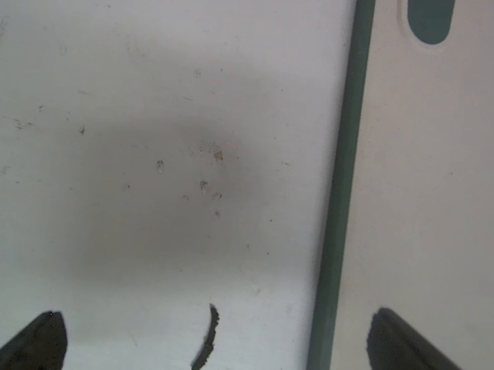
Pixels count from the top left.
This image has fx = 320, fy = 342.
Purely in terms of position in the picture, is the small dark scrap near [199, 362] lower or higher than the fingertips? lower
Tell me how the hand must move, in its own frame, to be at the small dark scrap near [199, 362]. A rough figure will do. 1 cm left / 5 cm down / 2 cm forward
